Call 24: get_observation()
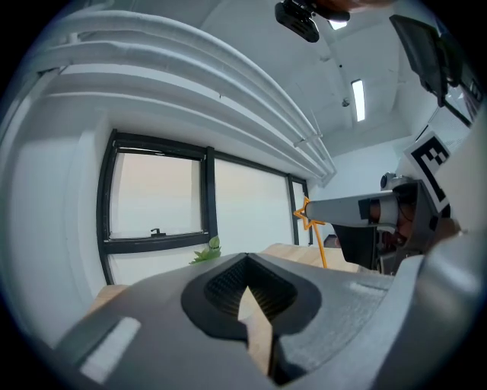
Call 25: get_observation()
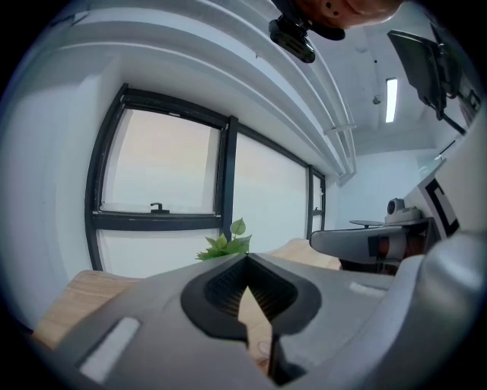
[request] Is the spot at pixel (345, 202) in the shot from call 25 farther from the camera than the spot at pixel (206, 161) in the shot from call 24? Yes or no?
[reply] Yes
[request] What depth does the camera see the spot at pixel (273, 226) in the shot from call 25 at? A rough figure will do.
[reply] 49 inches
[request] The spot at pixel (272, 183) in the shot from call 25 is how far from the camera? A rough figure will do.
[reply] 49 inches
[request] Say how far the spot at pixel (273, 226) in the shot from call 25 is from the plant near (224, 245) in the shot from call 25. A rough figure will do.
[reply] 39 inches
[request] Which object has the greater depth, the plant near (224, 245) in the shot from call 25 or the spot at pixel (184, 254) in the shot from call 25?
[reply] The spot at pixel (184, 254) in the shot from call 25
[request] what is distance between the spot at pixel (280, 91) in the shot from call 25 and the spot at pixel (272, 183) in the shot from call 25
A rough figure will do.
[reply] 35 inches
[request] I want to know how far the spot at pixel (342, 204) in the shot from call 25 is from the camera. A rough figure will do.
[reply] 101 inches
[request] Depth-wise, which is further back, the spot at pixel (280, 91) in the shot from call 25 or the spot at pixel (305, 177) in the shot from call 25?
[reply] The spot at pixel (305, 177) in the shot from call 25
